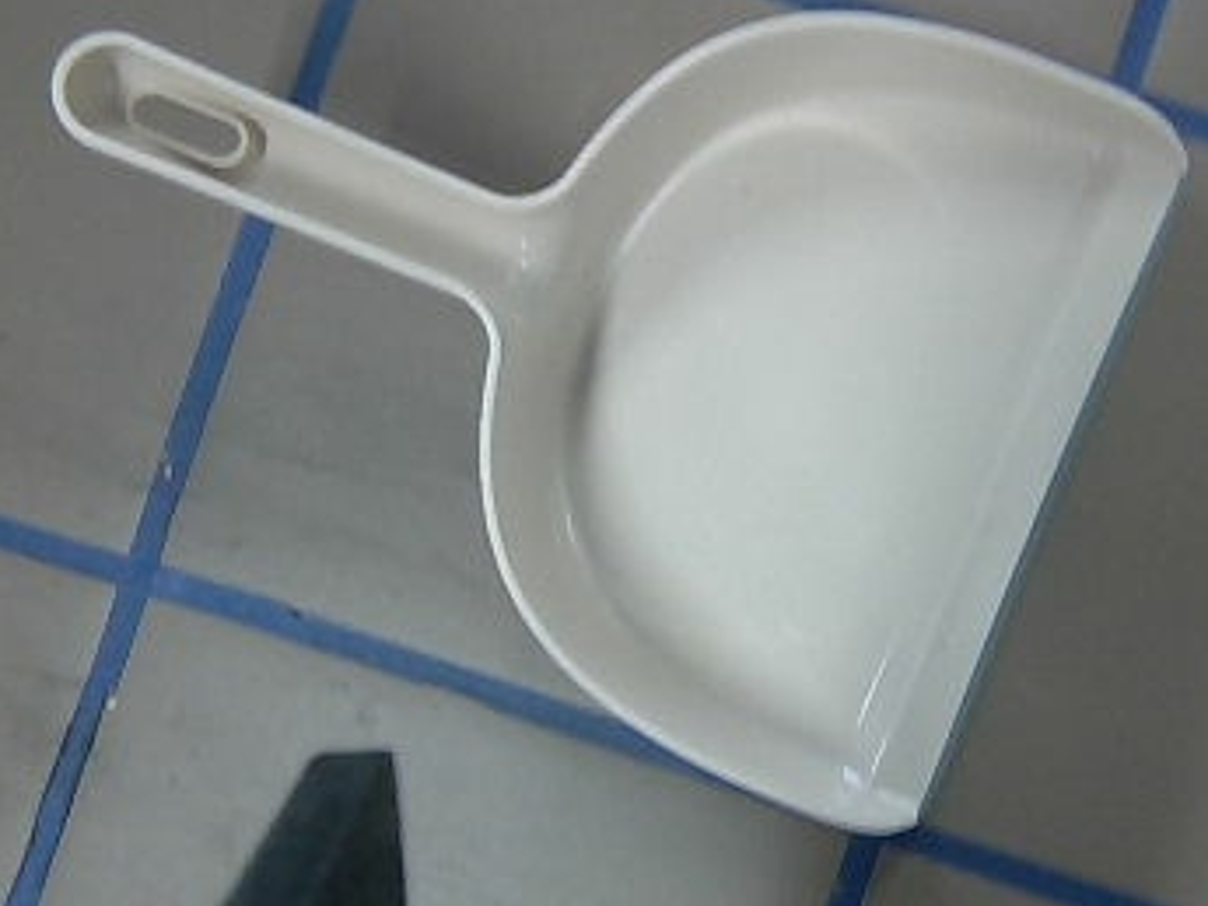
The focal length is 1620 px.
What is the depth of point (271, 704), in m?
0.495
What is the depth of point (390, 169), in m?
0.496
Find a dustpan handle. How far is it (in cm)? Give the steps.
Pixel: (134, 99)
Edge pixels: (58, 69), (528, 269)
Span in the image = sqrt((528 - 58)**2 + (269 - 69)**2) = 511 px
Physical span ~ 15.6 cm
Distance = focal length * physical span / span in the image = 1620 * 15.6 / 511 = 49.5 cm
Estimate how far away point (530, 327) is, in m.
0.507
